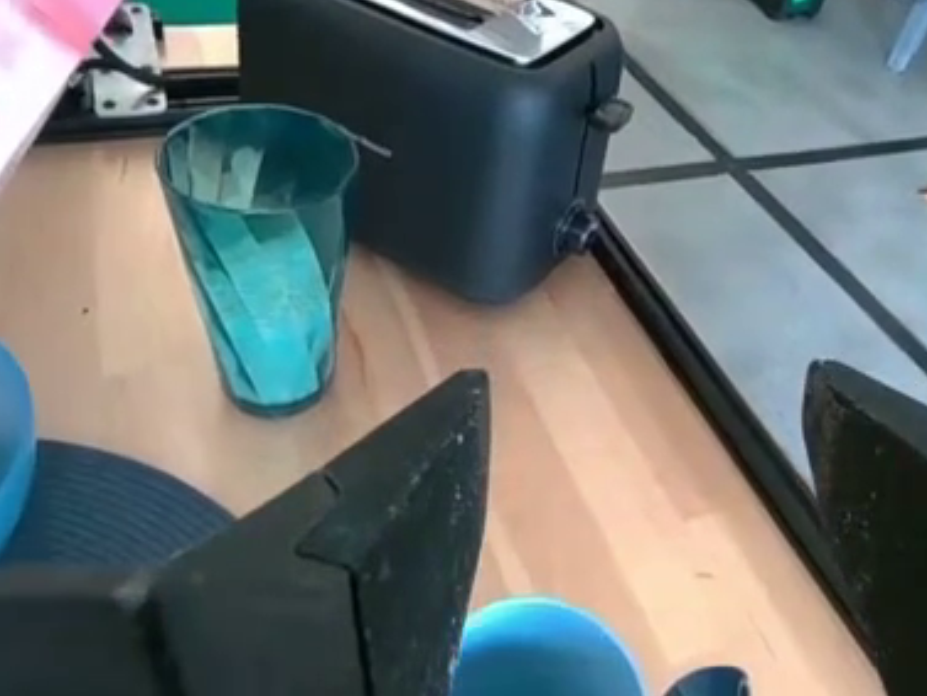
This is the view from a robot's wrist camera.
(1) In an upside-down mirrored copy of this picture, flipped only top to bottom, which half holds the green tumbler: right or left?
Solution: Left
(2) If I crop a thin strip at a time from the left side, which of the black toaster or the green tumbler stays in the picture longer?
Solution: The black toaster
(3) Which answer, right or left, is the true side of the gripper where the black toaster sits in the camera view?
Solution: Left
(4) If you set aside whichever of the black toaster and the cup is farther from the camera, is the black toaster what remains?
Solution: No
